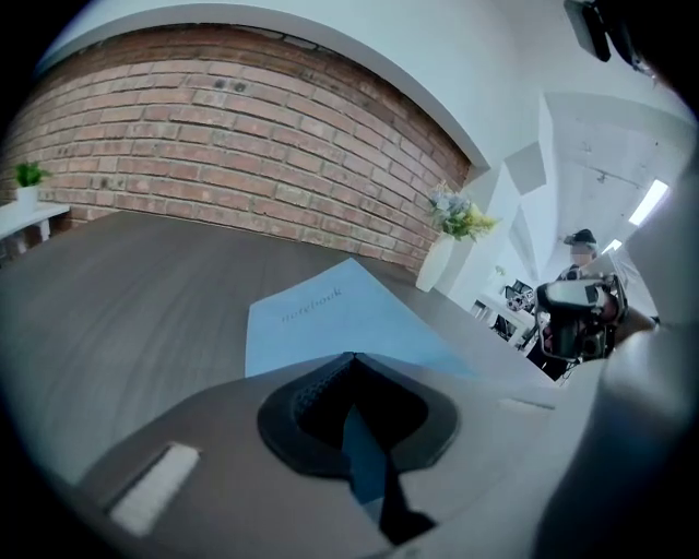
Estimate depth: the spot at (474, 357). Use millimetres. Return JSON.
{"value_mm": 256}
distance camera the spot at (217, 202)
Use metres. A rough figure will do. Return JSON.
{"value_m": 0.40}
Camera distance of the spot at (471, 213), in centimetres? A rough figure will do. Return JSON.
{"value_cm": 43}
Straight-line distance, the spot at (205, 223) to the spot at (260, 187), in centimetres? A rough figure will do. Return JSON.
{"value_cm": 21}
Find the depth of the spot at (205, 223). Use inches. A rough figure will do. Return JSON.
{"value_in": 16}
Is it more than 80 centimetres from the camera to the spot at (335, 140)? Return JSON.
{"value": false}
